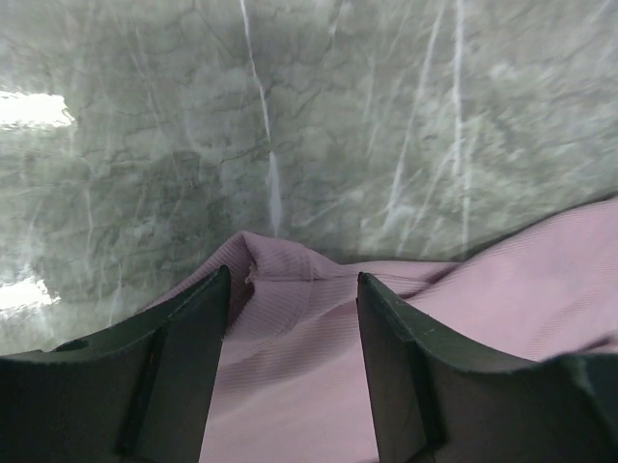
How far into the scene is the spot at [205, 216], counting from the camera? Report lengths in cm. Approximately 14.5cm.
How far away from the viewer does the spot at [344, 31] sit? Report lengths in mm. Approximately 146mm.
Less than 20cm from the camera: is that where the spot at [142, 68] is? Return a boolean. True
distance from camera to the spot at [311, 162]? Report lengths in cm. Approximately 15.7cm.
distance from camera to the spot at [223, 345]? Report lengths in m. Approximately 0.157m.
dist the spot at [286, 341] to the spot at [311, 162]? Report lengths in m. Approximately 0.083m.
